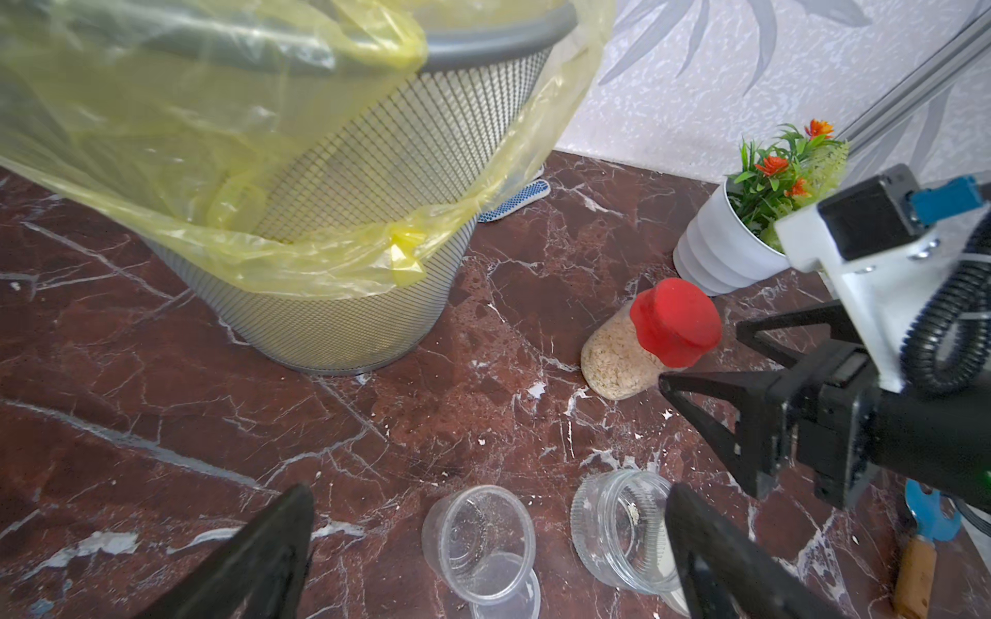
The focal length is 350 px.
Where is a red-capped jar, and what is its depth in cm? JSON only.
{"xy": [666, 327], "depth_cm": 27.7}
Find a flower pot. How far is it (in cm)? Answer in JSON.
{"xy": [724, 259], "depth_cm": 43.2}
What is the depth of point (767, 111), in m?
0.573
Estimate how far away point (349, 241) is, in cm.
14.3
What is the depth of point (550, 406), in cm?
36.0
